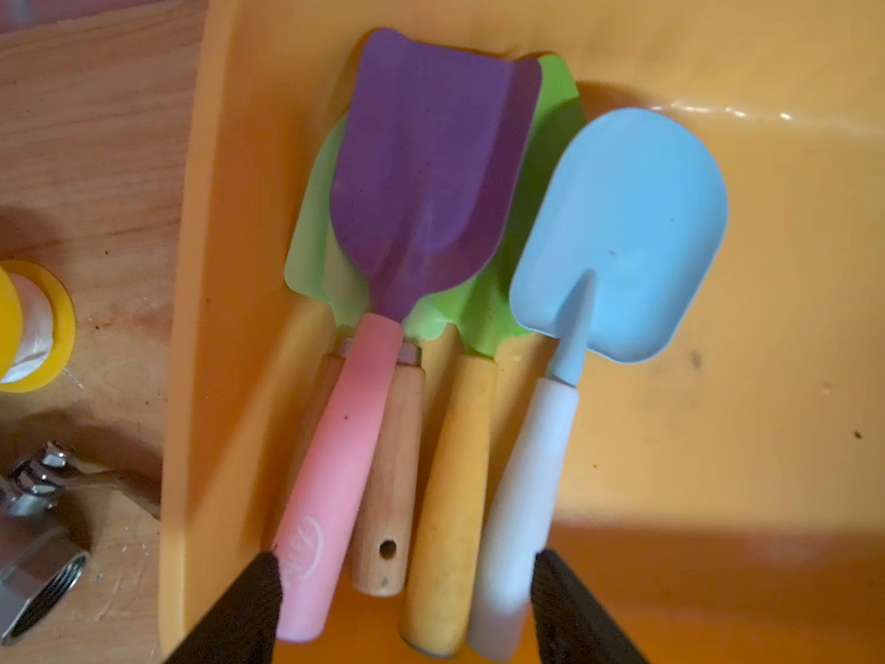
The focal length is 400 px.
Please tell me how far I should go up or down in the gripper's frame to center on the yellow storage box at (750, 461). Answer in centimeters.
The gripper should go 3.3 cm down.
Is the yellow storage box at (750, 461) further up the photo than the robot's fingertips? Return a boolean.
True.
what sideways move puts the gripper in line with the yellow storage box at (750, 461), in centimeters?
Best guess: 15.1 cm right.
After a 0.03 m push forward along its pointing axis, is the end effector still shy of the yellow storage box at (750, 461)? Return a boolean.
true
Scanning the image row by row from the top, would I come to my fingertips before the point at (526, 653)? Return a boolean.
True.
